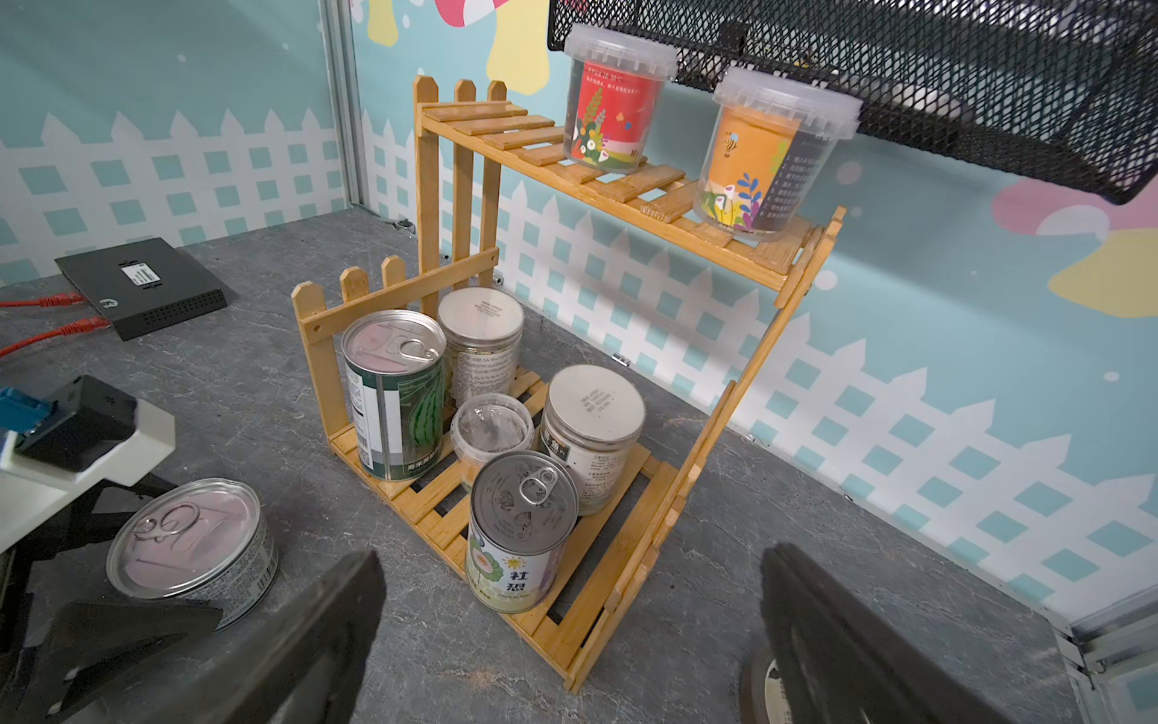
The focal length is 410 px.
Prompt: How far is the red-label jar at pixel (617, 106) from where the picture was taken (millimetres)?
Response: 244 mm

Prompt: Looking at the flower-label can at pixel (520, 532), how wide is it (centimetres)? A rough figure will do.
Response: 7 cm

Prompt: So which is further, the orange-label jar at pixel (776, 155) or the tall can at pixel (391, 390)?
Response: The tall can

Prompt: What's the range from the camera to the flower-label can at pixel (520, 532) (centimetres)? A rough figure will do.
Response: 26 cm

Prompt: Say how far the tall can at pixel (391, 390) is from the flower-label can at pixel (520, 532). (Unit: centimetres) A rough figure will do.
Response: 13 cm

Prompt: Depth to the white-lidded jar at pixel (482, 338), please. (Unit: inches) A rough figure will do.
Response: 15 in

